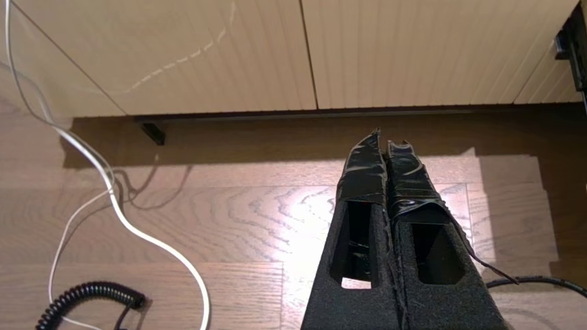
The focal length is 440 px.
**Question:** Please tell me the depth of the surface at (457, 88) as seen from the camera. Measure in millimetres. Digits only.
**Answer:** 646

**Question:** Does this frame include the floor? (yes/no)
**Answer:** Yes

